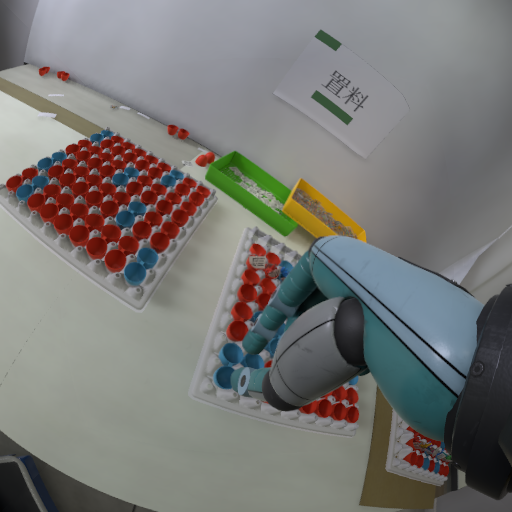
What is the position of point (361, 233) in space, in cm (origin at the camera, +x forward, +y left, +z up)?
(68.5, -30.5, 6.5)

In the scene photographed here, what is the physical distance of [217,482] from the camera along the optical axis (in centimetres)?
20.6

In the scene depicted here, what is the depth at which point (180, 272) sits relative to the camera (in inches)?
14.63

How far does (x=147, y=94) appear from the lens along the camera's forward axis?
0.575m

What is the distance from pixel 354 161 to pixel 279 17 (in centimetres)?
42.5

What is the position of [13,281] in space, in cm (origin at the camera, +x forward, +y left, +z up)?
(21.1, 30.4, -3.2)

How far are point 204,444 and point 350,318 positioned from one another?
0.874 ft

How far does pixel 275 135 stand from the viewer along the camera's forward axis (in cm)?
61.0

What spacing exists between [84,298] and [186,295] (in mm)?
146

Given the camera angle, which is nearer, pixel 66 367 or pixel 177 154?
pixel 66 367

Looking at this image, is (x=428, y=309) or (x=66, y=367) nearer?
(x=428, y=309)

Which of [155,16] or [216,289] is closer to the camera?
[216,289]

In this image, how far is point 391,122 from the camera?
1.693 ft

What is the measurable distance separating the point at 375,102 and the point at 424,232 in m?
0.438

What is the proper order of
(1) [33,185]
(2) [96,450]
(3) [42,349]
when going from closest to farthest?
(2) [96,450] < (3) [42,349] < (1) [33,185]

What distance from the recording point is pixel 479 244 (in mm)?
654

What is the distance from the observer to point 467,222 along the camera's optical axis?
624 mm

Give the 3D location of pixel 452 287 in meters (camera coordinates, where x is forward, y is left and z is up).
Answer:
(0.063, -0.063, -0.010)

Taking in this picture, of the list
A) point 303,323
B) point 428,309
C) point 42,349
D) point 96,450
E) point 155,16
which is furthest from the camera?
point 155,16

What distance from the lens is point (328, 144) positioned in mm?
597

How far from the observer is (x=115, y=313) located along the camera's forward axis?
27.7 cm

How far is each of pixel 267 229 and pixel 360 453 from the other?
0.498m

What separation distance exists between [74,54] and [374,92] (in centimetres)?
91.7
